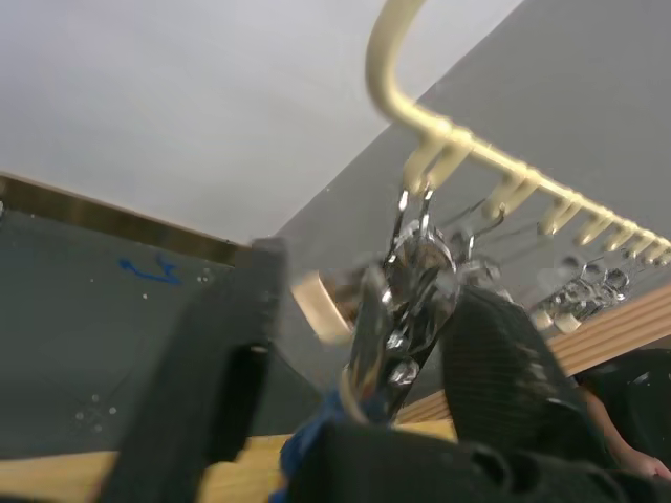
Which is nearest the camera out of the surface at (409, 302) and the surface at (341, 154)?
Answer:
the surface at (409, 302)
How far are the clip near (405, 304) and the surface at (639, 303) from each other? Answer in centimetres.
Answer:
44.5 cm
Which is the more distant of the surface at (639, 303) and the clip near (405, 304)?
Answer:
the surface at (639, 303)
Estimate the camera's range to the surface at (516, 384). Answer in centimetres.
Answer:
6.9 cm
